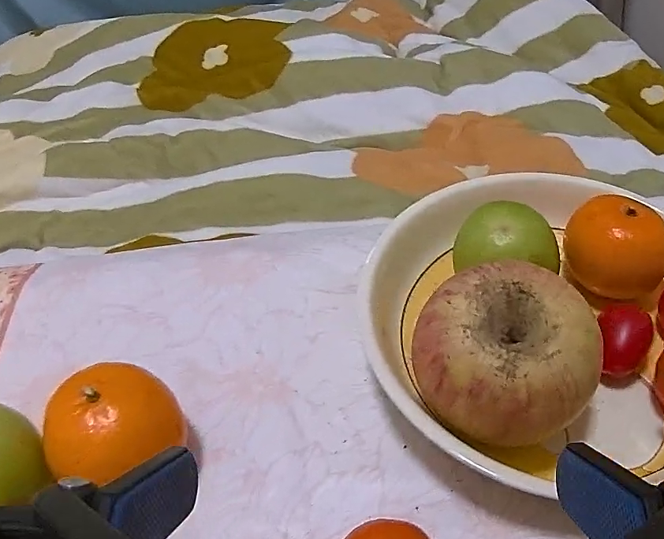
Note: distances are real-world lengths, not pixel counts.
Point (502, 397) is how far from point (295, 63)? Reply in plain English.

Straight-line distance, point (295, 63) to point (502, 397): 29 in.

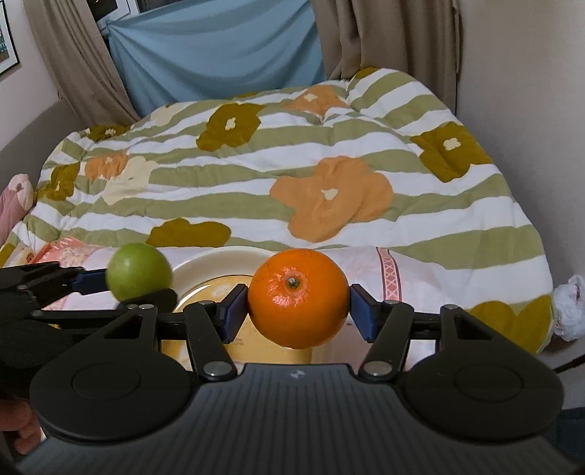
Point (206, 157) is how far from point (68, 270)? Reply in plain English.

Straight-line distance, point (68, 270) to point (206, 157): 27 in.

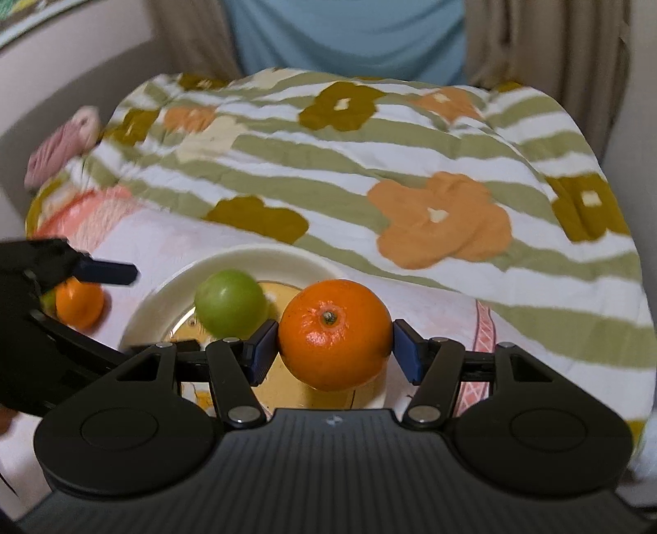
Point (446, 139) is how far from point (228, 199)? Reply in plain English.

Straight-line distance, point (228, 199) to point (446, 139): 20 in.

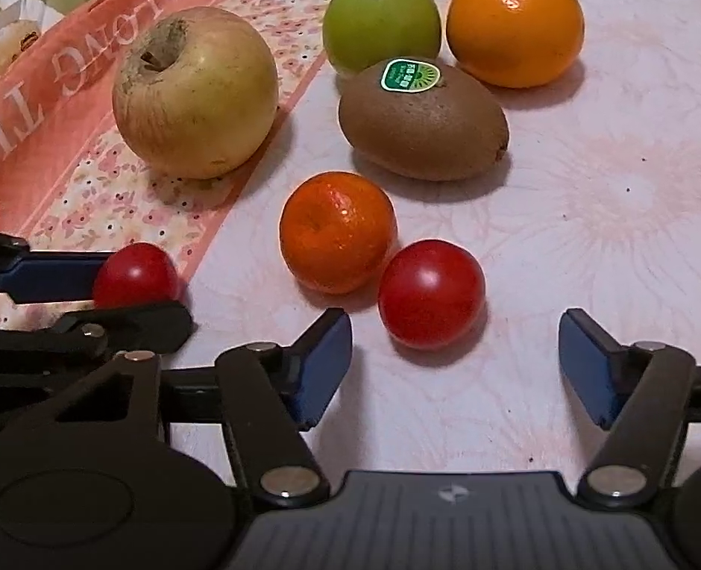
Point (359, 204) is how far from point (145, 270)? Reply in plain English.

Straight-line distance, point (145, 270) to point (359, 204): 3 in.

